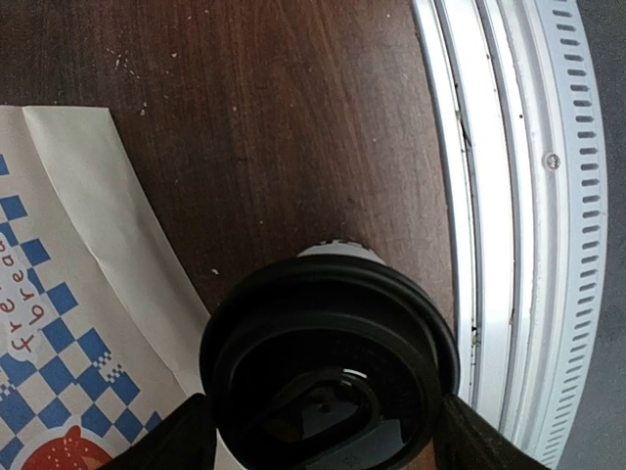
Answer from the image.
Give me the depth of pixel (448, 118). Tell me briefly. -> Somewhere near 7.0 in.
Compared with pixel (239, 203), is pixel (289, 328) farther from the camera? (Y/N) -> N
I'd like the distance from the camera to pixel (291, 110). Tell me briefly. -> Its depth is about 7.2 in.
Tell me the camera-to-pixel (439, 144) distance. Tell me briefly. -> Its depth is about 7.2 in.
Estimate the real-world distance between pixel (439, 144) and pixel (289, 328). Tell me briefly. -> roughly 5.9 in
